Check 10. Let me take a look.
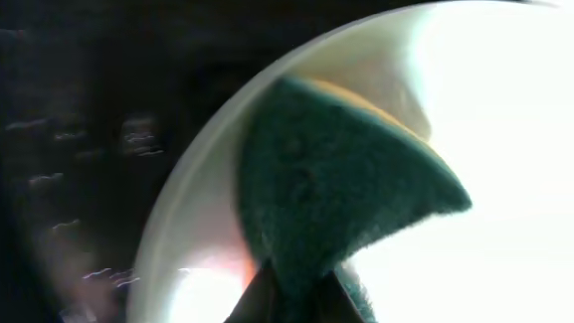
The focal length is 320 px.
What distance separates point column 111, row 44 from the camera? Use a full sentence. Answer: The depth at point column 111, row 44 is 0.089 m.
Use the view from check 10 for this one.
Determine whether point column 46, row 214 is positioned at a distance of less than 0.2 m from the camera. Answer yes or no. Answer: yes
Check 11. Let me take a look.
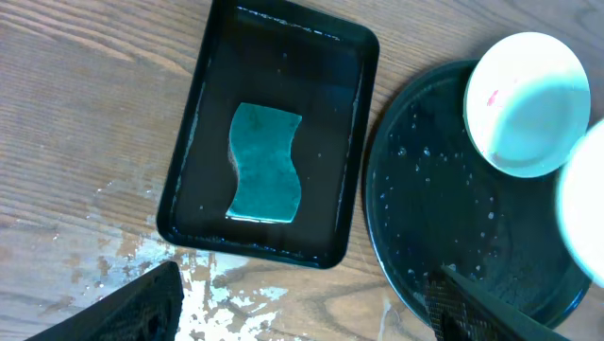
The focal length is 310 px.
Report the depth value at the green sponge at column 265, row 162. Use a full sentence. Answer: The green sponge at column 265, row 162 appears at a camera distance of 0.314 m.
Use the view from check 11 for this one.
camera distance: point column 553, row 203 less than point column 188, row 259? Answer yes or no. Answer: no
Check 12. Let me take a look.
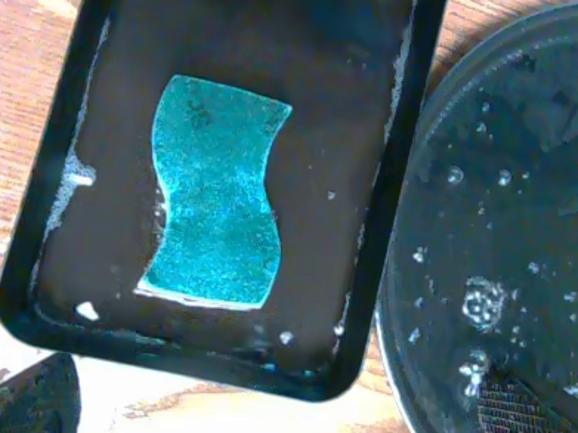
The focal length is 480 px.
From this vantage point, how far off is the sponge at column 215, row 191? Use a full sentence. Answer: From where the picture was taken, the sponge at column 215, row 191 is about 0.276 m away.
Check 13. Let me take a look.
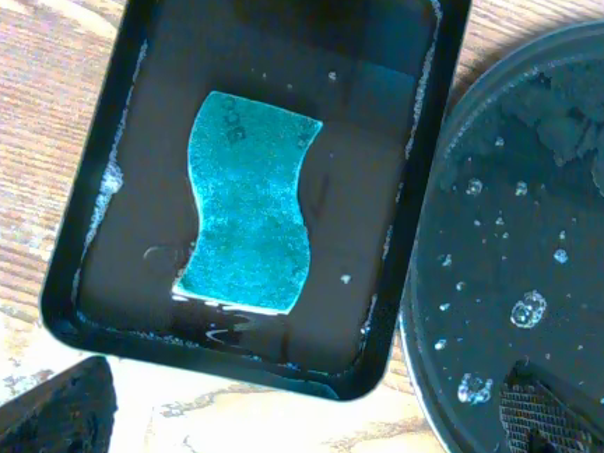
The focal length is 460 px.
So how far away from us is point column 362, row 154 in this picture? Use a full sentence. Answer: In this image, the depth of point column 362, row 154 is roughly 0.293 m.
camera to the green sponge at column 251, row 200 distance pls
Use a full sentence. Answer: Measured from the camera, the green sponge at column 251, row 200 is 0.273 m away.
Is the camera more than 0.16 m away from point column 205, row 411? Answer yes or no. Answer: yes
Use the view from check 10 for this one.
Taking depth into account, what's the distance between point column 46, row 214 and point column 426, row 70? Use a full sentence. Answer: The direct distance between point column 46, row 214 and point column 426, row 70 works out to 0.120 m.
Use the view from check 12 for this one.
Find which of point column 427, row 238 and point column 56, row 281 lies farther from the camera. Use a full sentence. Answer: Given point column 427, row 238 and point column 56, row 281, the farther one from the lens is point column 427, row 238.
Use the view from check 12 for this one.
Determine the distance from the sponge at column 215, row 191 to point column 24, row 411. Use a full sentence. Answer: In the real scene, the sponge at column 215, row 191 and point column 24, row 411 are separated by 0.206 m, point to point.
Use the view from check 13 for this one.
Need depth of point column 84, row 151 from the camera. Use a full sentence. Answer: The range from the camera to point column 84, row 151 is 0.236 m.
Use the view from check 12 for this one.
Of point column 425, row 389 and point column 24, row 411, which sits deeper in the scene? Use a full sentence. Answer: Between point column 425, row 389 and point column 24, row 411, the object deeper in the scene is point column 425, row 389.
